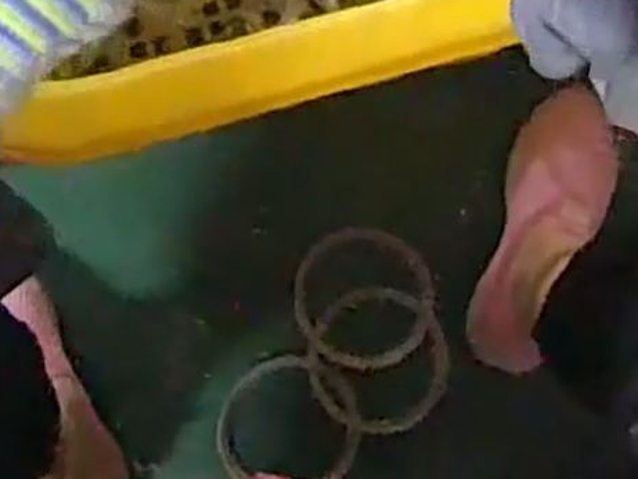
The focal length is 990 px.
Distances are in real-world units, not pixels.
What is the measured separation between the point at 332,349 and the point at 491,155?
204 mm

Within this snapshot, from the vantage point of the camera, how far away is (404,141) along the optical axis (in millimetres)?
804

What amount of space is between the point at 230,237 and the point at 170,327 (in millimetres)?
85

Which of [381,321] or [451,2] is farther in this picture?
[381,321]

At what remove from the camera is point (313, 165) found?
2.616 feet

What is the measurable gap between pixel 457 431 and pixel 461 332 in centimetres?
7.9

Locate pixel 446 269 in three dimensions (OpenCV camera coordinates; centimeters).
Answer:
(10.4, 2.4, 81.5)

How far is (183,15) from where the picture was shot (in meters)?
0.761

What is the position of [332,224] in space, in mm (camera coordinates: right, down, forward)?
(11, -12, 805)

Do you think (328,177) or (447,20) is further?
(328,177)

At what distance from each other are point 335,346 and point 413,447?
10.8cm

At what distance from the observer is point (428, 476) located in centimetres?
80.9

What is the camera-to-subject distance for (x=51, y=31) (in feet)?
0.762

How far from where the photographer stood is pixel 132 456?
0.772 metres

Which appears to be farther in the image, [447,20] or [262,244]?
[262,244]

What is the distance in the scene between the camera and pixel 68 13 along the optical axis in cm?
23.0

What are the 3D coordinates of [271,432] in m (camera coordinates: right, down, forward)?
(-0.037, 0.154, 0.794)

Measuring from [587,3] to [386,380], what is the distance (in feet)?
1.901

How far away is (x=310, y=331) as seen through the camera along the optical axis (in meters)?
0.803

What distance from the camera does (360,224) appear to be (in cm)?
80.8

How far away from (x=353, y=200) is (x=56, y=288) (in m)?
0.243
